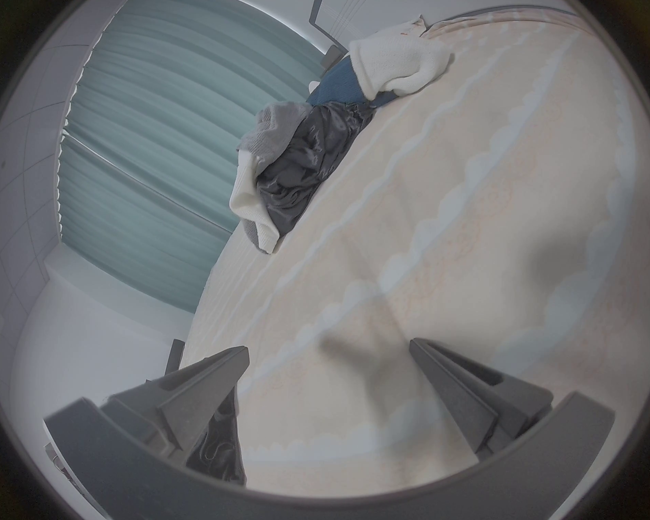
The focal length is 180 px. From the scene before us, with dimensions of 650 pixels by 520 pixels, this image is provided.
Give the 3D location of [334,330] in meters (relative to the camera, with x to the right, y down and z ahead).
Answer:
(0.006, 0.046, 0.111)

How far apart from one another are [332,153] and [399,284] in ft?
0.75

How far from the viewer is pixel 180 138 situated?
97.5 cm

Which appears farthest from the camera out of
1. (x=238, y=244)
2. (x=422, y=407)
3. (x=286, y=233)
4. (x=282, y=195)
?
(x=238, y=244)

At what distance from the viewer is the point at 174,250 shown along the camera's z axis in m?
1.57

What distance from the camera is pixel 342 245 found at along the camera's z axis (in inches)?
5.67

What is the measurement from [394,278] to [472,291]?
1.62 inches

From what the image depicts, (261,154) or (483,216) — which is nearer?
(483,216)

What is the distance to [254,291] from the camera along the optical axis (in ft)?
0.86

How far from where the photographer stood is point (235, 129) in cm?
107.0

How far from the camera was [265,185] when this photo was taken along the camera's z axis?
22.0 cm

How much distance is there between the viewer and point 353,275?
0.12 meters

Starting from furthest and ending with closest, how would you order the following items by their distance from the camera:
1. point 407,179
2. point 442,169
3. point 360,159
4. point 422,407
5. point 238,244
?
point 238,244 > point 360,159 > point 407,179 > point 442,169 > point 422,407

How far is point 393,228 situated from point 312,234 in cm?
10.4

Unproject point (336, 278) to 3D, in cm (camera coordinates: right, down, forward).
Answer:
(0.8, 1.4, 13.2)

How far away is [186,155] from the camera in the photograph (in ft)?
3.54

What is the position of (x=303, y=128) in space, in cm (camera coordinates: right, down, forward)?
(-3.3, -20.9, 24.2)

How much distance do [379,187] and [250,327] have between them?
0.727 ft

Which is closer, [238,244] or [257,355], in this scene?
[257,355]

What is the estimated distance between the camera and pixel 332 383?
9.2cm

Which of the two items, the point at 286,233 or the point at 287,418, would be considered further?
the point at 286,233

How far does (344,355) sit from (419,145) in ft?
0.55

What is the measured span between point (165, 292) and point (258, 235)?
2649 millimetres
